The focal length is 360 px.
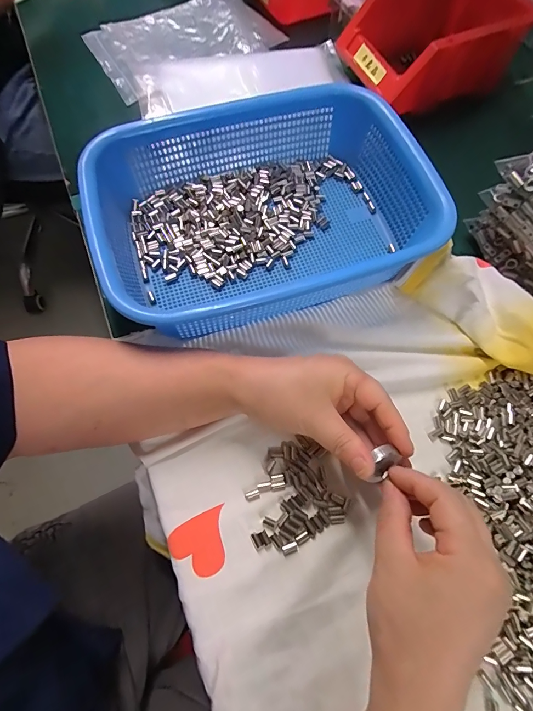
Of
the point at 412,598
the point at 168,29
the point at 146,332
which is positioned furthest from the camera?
the point at 168,29

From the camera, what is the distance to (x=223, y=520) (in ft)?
0.911

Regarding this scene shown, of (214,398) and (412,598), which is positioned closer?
(412,598)

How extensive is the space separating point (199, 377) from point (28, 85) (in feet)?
2.695

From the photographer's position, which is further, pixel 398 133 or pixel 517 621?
pixel 398 133

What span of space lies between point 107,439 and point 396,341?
25.3 centimetres

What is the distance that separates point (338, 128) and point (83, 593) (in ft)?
1.741

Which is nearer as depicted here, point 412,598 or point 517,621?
point 412,598

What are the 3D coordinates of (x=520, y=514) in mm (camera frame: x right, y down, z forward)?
(188, 118, 270)

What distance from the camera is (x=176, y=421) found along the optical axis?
0.270m

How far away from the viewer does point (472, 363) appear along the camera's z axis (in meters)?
0.317

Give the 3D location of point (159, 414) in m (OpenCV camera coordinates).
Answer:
(-0.076, 0.042, 0.261)

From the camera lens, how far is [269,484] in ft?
0.940

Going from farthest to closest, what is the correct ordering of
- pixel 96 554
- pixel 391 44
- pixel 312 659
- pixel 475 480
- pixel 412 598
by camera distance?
pixel 391 44, pixel 96 554, pixel 475 480, pixel 312 659, pixel 412 598

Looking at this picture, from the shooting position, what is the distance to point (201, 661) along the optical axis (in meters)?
0.247

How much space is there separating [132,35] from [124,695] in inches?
30.17

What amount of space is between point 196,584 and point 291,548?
73mm

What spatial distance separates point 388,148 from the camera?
1.147 ft

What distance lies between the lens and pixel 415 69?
37.3 centimetres

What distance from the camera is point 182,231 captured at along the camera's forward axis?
0.355 m

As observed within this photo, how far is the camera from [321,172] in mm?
392

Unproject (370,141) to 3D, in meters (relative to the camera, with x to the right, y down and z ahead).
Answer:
(0.104, -0.212, 0.361)

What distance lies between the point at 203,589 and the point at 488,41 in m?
0.574
